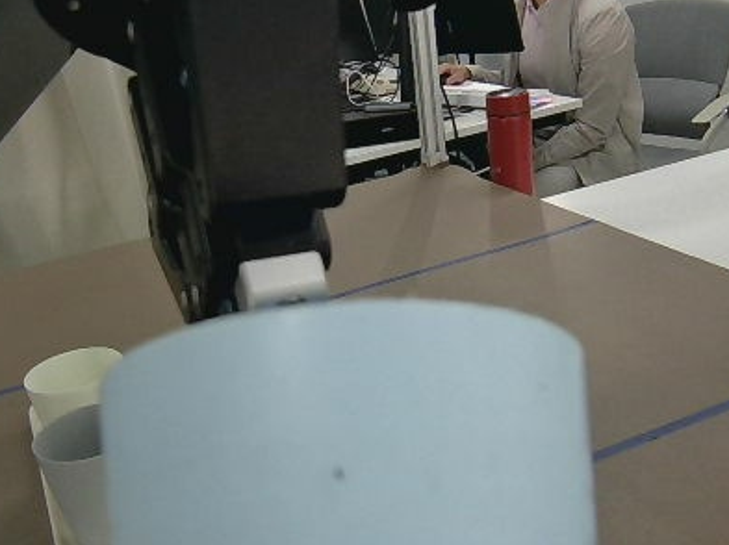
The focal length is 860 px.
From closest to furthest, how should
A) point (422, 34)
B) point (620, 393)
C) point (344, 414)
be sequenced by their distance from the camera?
point (344, 414) → point (620, 393) → point (422, 34)

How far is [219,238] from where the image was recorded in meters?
0.19

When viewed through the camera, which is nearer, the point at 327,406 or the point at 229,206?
the point at 327,406

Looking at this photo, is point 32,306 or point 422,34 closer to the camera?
point 32,306

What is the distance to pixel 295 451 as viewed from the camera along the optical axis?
0.418 ft

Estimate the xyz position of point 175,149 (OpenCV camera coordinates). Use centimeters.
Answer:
(-4.5, -2.9, 20.3)

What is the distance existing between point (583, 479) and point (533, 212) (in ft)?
3.32

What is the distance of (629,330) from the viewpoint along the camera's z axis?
2.605 feet

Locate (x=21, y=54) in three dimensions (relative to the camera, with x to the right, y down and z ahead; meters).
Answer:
(-0.126, -0.080, 0.311)

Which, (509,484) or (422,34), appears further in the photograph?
(422,34)

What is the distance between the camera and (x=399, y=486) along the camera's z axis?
128mm

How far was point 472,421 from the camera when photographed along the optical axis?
0.13 m

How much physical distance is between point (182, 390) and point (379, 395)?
0.03m

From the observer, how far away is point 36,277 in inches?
45.34

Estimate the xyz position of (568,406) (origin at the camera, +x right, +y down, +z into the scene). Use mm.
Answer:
(35, 23, 147)

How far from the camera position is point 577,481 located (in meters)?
0.15

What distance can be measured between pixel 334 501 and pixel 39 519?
0.58 m

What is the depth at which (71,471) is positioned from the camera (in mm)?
541

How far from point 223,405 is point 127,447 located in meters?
0.02

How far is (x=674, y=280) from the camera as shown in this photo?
88.4 centimetres

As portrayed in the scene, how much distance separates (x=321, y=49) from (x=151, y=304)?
861mm

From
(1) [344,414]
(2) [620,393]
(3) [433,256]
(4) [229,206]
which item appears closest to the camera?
(1) [344,414]

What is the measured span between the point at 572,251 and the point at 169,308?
0.47m
